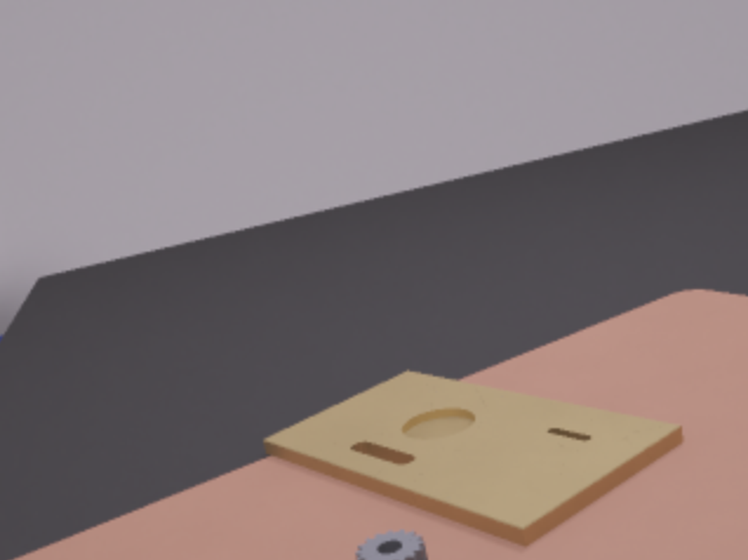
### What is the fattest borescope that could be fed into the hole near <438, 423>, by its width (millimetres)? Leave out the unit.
37

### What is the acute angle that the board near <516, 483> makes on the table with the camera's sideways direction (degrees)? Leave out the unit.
50

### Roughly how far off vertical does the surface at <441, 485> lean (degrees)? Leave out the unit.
89

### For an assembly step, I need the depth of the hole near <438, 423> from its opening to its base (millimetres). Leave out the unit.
5

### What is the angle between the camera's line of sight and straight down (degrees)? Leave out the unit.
77

